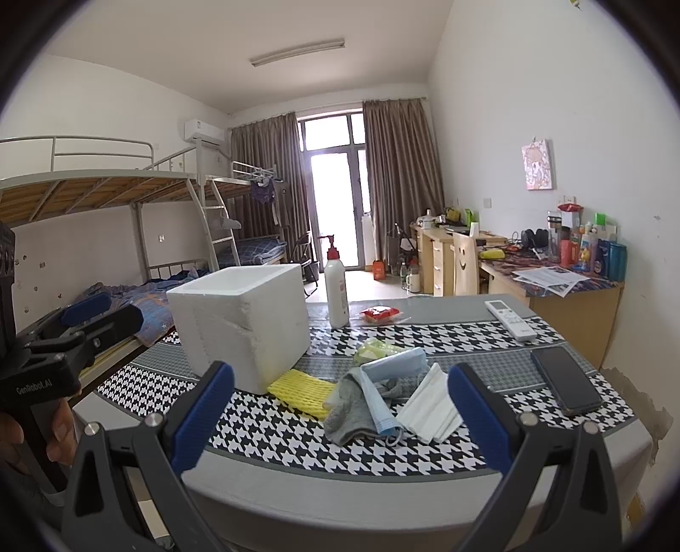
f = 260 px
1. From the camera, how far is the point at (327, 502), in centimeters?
Roughly 18.7cm
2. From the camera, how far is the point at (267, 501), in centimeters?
Roughly 18.6cm
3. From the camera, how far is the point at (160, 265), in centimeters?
Roughly 228.7cm
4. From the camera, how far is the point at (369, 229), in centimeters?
Roughly 409.4cm
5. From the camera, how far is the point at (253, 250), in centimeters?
Roughly 352.0cm
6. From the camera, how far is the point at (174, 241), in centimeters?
Roughly 275.1cm
